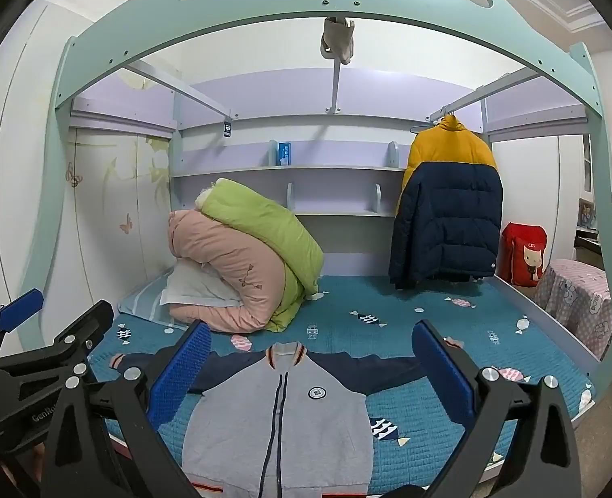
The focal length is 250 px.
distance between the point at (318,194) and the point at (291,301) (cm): 61
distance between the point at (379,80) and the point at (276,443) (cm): 162
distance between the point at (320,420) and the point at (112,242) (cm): 109
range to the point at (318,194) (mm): 1324
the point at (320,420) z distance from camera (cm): 52
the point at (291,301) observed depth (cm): 100
